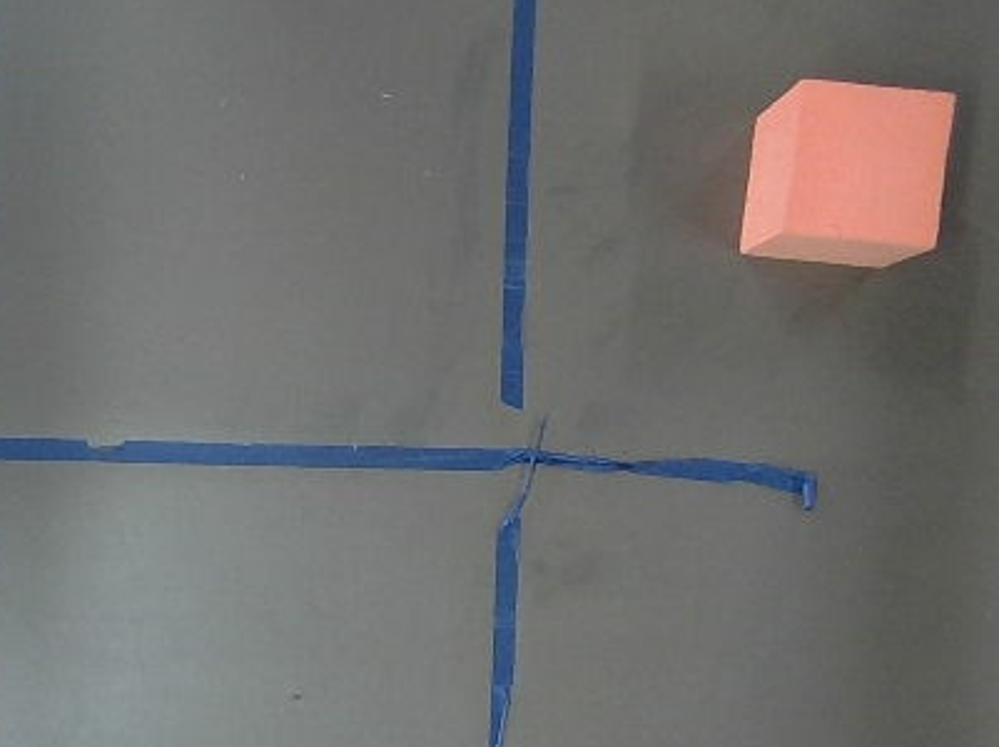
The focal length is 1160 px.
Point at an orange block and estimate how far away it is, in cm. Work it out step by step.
Position in the image: (850, 170)
Edges: (749, 162), (945, 184)
Apparent size = √((945 − 749)² + (184 − 162)²) = 197 px
Physical size ≈ 7.9 cm
Distance from the camera = focal length × physical size / apparent size = 1160 × 7.9 / 197 = 46.5 cm
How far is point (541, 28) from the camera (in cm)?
50.5
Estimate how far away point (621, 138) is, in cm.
50.7
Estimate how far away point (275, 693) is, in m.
0.522
